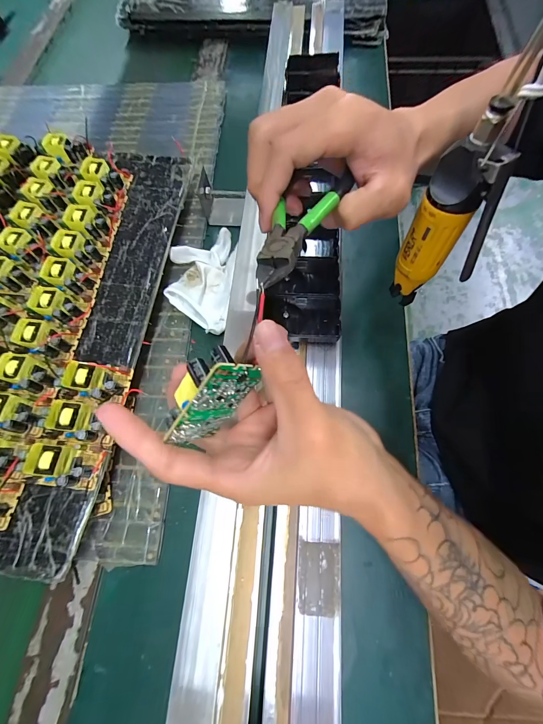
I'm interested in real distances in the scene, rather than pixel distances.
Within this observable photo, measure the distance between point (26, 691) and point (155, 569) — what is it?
131 mm

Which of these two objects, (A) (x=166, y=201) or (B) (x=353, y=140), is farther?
(A) (x=166, y=201)

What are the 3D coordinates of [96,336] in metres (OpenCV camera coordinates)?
(-0.180, -0.026, 0.305)

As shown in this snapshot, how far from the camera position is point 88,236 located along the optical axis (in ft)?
1.099

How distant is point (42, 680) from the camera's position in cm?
24.4

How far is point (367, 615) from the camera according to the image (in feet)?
0.878

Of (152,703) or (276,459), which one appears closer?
(276,459)

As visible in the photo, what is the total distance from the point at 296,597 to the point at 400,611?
0.132 metres

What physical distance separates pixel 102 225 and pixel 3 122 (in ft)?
1.203

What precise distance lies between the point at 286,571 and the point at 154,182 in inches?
17.59

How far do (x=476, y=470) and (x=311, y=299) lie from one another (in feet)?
0.977

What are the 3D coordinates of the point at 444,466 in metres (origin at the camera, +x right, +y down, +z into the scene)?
(0.227, 0.137, 0.388)

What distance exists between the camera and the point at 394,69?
99.9cm

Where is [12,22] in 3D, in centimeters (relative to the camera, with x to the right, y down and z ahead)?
(-52.1, -68.1, 59.4)

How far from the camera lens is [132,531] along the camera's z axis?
0.273 meters

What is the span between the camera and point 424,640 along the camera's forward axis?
0.253 m

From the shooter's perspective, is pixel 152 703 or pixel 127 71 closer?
pixel 152 703

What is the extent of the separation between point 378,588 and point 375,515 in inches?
7.20

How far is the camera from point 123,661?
0.818 ft

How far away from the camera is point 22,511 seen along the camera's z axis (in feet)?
0.820

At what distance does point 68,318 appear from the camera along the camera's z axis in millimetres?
300

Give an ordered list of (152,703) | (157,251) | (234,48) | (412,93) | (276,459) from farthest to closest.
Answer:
(412,93)
(234,48)
(157,251)
(152,703)
(276,459)

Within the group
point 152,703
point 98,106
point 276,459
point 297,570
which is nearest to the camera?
point 276,459
